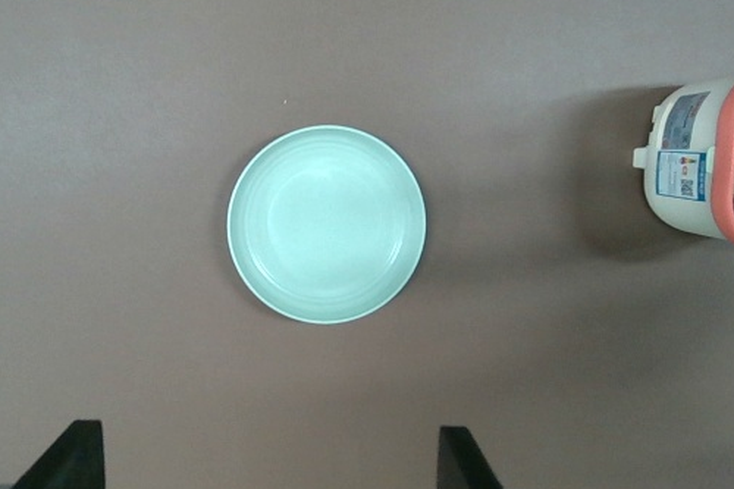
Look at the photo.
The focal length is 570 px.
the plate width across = 0.189 m.
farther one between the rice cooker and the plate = The plate.
